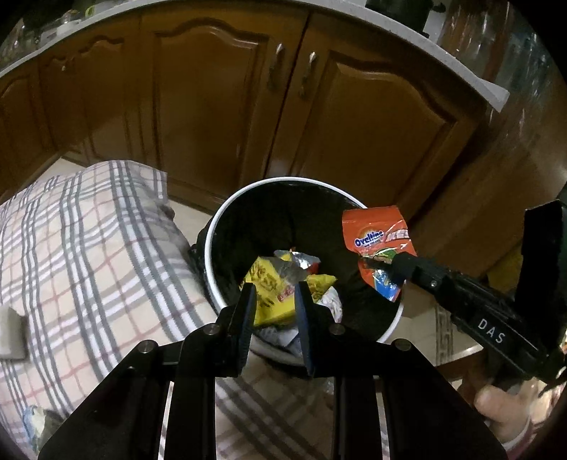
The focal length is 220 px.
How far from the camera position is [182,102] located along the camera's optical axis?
1.592 ft

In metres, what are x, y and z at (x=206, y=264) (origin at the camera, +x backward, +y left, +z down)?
(-0.160, 0.059, 0.026)

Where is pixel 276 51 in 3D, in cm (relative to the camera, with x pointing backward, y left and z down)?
(-35.1, 0.9, -37.5)

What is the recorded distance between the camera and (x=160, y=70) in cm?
40.8

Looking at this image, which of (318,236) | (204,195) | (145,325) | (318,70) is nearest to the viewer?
(145,325)

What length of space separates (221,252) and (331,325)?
0.457 feet

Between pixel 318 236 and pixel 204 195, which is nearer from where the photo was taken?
pixel 318 236

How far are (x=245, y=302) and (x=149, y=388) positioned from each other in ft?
0.20

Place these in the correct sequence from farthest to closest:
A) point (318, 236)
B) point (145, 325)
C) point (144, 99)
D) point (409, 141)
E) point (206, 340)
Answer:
1. point (144, 99)
2. point (409, 141)
3. point (318, 236)
4. point (145, 325)
5. point (206, 340)

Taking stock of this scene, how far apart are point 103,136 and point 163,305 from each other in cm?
90.2

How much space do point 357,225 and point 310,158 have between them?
41.0cm

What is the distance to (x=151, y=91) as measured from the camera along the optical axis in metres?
0.46

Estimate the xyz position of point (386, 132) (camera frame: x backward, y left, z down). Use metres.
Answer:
(-0.437, -0.242, -0.226)

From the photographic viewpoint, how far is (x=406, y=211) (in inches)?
22.66

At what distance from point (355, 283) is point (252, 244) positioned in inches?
5.67

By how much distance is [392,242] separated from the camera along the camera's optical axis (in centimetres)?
16.3

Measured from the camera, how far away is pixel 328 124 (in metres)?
0.47

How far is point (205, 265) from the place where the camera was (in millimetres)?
160

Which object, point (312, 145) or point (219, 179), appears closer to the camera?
point (312, 145)

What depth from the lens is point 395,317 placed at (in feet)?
0.57

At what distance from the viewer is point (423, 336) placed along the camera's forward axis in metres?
0.73

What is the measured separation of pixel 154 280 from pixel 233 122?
0.48 metres

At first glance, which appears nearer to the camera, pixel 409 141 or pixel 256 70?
pixel 256 70
